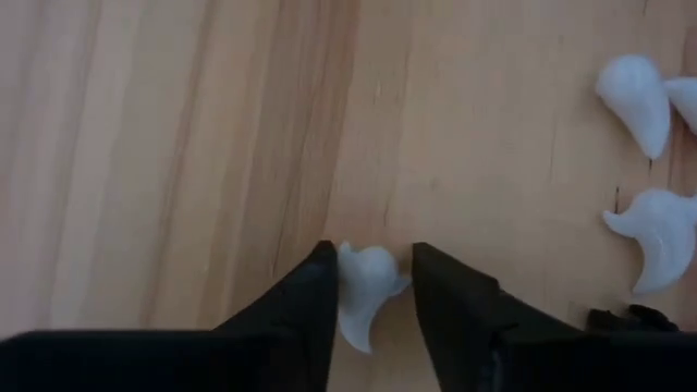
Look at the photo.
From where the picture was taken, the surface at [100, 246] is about 0.101 meters away.
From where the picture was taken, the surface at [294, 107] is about 0.104 meters away.
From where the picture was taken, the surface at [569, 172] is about 0.106 meters away.
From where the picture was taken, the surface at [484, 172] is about 0.103 meters away.
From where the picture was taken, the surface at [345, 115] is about 0.104 meters away.
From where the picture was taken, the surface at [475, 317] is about 0.067 meters away.
